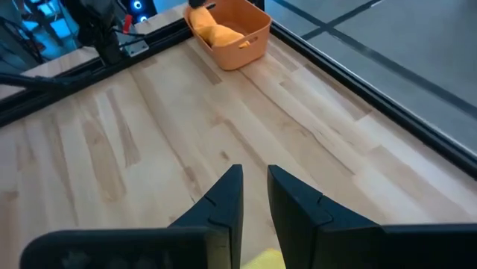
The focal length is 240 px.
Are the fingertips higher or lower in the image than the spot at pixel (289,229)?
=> higher
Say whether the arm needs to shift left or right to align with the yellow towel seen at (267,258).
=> right
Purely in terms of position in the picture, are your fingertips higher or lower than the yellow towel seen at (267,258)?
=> higher
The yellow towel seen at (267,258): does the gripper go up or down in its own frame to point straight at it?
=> down
